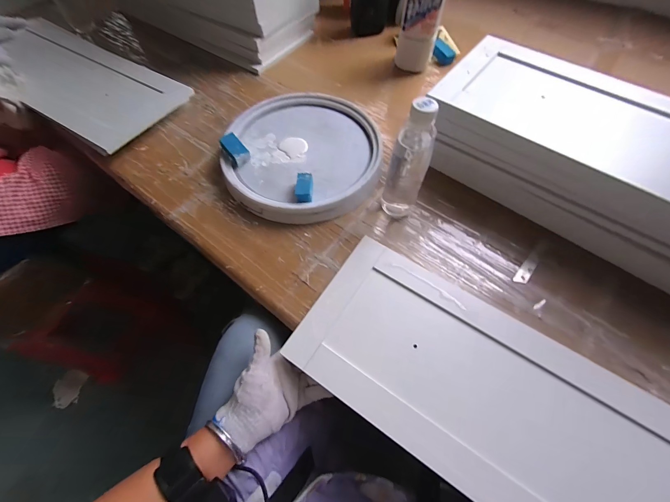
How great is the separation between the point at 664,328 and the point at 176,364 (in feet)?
5.136

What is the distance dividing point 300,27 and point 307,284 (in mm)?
713

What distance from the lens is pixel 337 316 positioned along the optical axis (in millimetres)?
401

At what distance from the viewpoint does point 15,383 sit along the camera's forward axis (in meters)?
0.991

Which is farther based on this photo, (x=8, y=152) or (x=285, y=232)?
(x=8, y=152)

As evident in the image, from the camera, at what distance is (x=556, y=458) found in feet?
1.097

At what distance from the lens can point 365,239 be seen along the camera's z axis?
1.491 ft

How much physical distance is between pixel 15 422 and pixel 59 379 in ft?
0.622

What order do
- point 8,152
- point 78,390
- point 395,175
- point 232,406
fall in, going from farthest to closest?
point 78,390
point 8,152
point 395,175
point 232,406

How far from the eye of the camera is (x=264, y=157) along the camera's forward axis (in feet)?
1.729

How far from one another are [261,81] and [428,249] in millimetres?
577

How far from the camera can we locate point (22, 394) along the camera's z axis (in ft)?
3.332

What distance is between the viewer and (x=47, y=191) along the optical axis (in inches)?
25.47

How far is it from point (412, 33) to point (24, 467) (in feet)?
6.223

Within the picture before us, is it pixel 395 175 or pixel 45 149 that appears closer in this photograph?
pixel 395 175

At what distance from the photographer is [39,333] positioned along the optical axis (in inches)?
33.47

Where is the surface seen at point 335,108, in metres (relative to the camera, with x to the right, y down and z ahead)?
(0.002, -0.296, 0.586)

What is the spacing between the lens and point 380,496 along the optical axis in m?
0.426

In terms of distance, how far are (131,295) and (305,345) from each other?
3.404ft

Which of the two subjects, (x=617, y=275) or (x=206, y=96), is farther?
(x=206, y=96)

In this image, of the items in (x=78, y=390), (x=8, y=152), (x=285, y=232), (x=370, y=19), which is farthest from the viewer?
(x=78, y=390)

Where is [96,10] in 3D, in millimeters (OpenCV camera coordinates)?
(-695, -703, 827)

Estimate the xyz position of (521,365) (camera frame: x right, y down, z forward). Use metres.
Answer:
(0.245, 0.151, 0.369)
